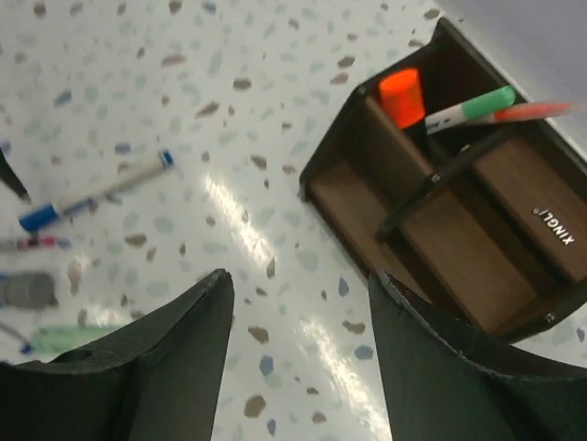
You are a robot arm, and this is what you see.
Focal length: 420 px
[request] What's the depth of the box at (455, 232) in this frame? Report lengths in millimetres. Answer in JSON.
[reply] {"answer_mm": 289}
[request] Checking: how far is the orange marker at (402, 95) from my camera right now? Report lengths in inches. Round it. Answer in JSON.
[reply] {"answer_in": 11}
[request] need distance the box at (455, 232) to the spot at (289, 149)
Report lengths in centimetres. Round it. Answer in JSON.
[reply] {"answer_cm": 18}
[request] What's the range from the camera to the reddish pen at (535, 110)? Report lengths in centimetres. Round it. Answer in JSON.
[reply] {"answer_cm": 24}
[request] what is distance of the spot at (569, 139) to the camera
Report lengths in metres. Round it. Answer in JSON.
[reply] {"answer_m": 0.41}
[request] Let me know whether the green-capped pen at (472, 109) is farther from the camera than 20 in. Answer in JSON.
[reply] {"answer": false}
